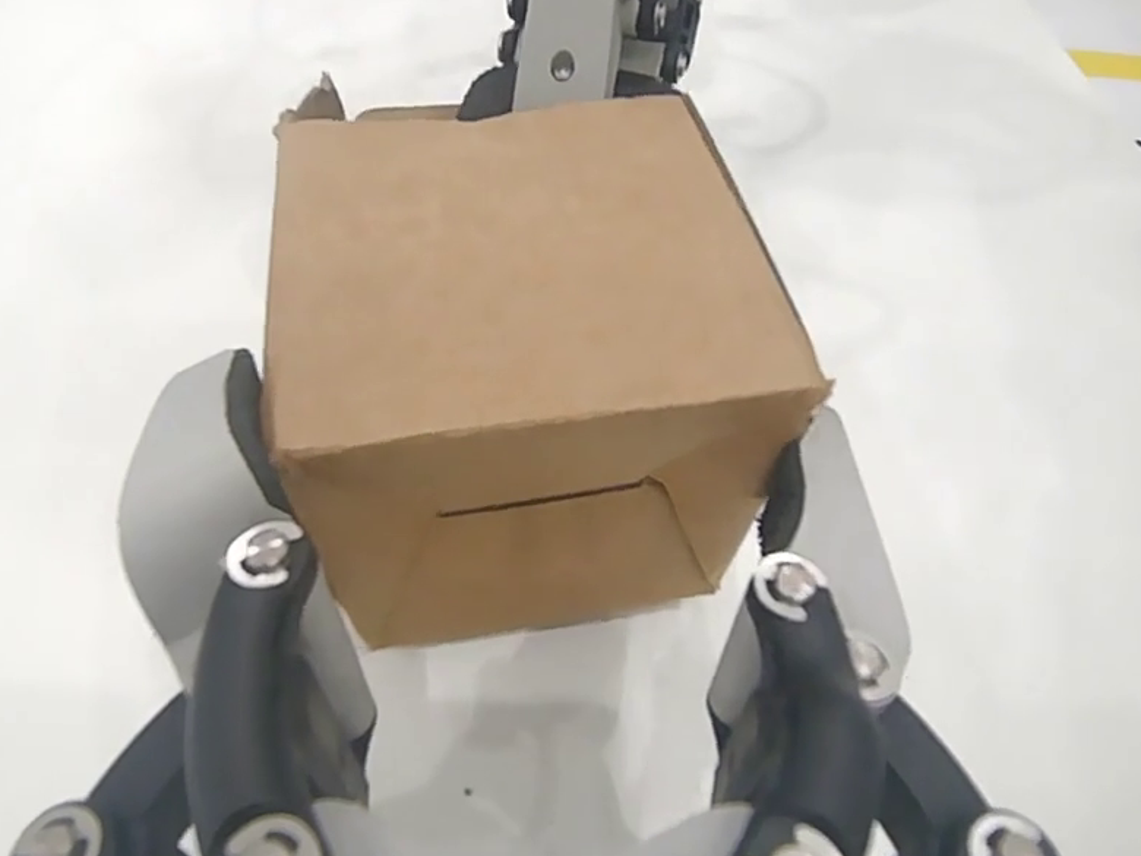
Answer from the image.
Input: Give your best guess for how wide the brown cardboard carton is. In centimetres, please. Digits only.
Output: 8.2
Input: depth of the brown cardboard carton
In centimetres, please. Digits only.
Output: 10.1
